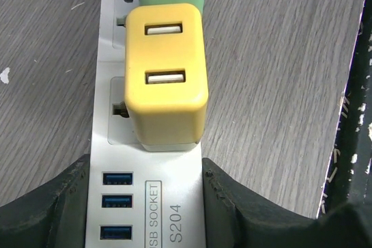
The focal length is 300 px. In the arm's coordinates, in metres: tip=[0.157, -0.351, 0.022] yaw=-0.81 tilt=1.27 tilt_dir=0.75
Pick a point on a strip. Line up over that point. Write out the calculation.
Strip: at (147, 236)
Going straight down, the gripper lands at: (145, 164)
Offset right in the picture ~ 0.002 m
Offset up in the picture ~ -0.035 m
Picture right, in the arm's axes = (cos(yaw), sin(yaw)) = (cos(-0.81), sin(-0.81)) = (0.689, -0.724)
Picture up, in the arm's axes = (-sin(yaw), cos(yaw)) = (0.724, 0.689)
Move = offset right * picture right + offset up * picture up = 0.002 * (0.689, -0.724) + (-0.035) * (0.724, 0.689) = (-0.024, -0.026) m
Target = tip + move = (0.157, -0.351) + (-0.024, -0.026) = (0.133, -0.377) m
Length of the move = sqrt((-0.024)**2 + (-0.026)**2) = 0.035 m
Lined up already (within 0.02 m)? 0.035 >= 0.02, so no
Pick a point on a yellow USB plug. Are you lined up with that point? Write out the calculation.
Yellow USB plug: at (164, 79)
Going straight down, the gripper lands at: (145, 164)
Offset right in the picture ~ 0.007 m
Offset up in the picture ~ 0.009 m
Picture right, in the arm's axes = (cos(yaw), sin(yaw)) = (cos(-0.81), sin(-0.81)) = (0.689, -0.724)
Picture up, in the arm's axes = (-sin(yaw), cos(yaw)) = (0.724, 0.689)
Move = offset right * picture right + offset up * picture up = 0.007 * (0.689, -0.724) + 0.009 * (0.724, 0.689) = (0.011, 0.001) m
Target = tip + move = (0.157, -0.351) + (0.011, 0.001) = (0.168, -0.350) m
Length of the move = sqrt(0.011**2 + 0.001**2) = 0.011 m
Lined up (within 0.02 m)? 0.011 < 0.02, so yes
